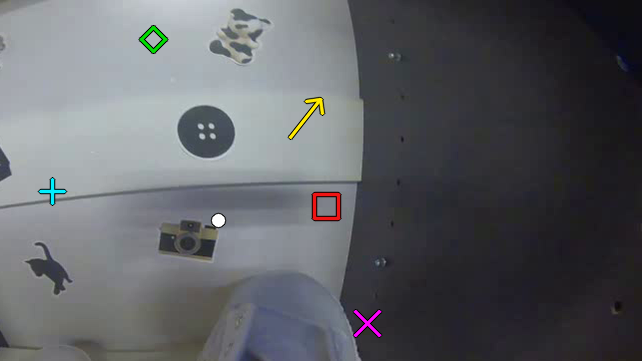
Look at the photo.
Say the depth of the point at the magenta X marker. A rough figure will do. 227 mm
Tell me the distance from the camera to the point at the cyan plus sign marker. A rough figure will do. 176 mm
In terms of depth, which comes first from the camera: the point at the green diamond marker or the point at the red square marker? the point at the green diamond marker
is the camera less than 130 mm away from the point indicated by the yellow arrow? no
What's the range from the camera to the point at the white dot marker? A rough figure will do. 225 mm
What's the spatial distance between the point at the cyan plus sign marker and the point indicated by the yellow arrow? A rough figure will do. 208 mm
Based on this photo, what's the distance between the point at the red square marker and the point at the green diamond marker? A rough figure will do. 189 mm
